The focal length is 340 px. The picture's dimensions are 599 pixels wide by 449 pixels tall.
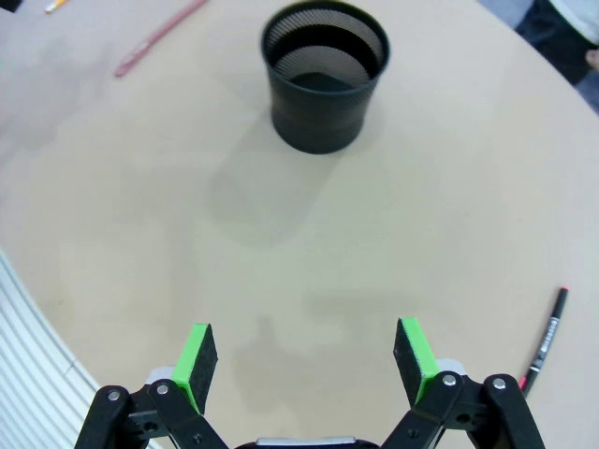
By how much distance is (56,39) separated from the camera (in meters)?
0.304

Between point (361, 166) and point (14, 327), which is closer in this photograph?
point (361, 166)

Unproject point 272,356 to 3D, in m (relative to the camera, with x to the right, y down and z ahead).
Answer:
(-0.021, 0.099, 0.260)

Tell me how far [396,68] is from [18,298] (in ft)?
1.975

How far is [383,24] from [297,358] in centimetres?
33.6

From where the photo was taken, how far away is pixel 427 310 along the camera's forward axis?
265 millimetres

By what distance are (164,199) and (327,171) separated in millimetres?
141

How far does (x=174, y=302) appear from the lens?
265 millimetres

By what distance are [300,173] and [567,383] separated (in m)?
0.352

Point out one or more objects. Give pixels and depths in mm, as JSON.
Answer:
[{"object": "holder", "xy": [325, 79], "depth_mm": 284}, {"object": "black marker", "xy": [545, 339], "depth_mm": 254}]

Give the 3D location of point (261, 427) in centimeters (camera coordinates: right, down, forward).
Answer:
(-3.1, 16.2, 25.1)

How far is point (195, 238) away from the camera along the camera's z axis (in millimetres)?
272

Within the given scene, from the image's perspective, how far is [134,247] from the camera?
0.271m

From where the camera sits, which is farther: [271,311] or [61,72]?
[61,72]

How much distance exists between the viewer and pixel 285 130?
0.263 meters

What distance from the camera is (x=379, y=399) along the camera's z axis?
25.5cm

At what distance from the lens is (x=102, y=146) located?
283mm

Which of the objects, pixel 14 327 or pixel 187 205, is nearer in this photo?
pixel 187 205
